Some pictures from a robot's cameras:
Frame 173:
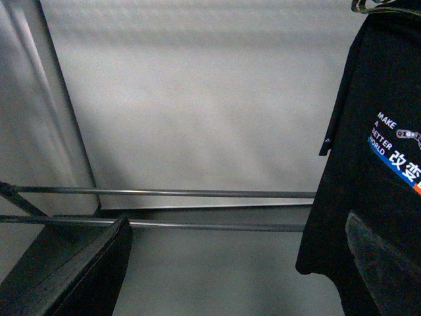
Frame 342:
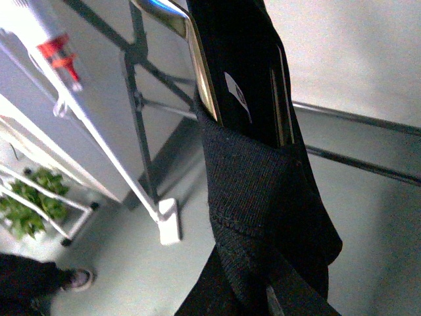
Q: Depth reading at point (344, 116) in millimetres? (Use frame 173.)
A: 594 millimetres
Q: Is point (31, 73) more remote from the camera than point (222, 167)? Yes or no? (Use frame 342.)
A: yes
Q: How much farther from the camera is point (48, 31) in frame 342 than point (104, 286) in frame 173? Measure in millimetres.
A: 593 millimetres
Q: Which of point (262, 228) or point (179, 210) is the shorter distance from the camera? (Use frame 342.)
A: point (262, 228)
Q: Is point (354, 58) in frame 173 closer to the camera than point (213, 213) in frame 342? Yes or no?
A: no
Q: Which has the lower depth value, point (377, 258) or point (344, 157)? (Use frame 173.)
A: point (377, 258)
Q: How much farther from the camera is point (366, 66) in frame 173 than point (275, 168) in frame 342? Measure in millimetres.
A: 458 millimetres
